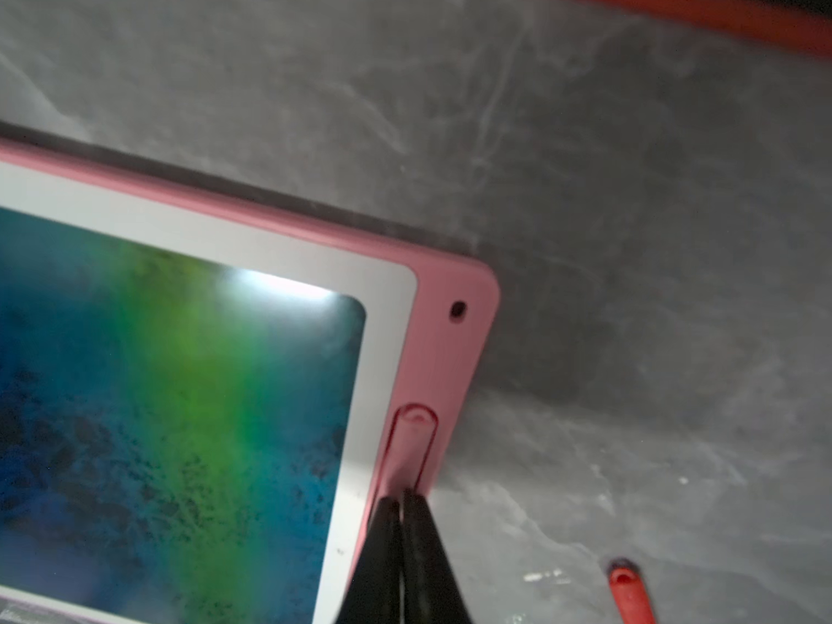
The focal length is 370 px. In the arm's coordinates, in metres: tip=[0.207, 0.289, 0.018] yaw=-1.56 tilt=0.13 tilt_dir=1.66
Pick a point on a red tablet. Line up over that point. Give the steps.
Red tablet: pixel (151, 373)
Going straight down, the gripper lands at: (387, 482)
Gap right in the image ≈ -0.058 m
Gap up in the image ≈ 0.035 m
Image right, in the arm's axes = (cos(yaw), sin(yaw)) = (cos(-1.56), sin(-1.56)) = (0.011, -1.000)
Image up, in the arm's axes = (-sin(yaw), cos(yaw)) = (1.000, 0.011)
Move = gap right × image right + gap up × image up = -0.058 × (0.011, -1.000) + 0.035 × (1.000, 0.011) = (0.034, 0.058) m
New position = tip + move = (0.207, 0.289) + (0.034, 0.058) = (0.241, 0.347) m
Distance to move = √(0.034² + 0.058²) = 0.067 m
Already lined up (within 0.02 m)? 0.067 ≥ 0.02, so no
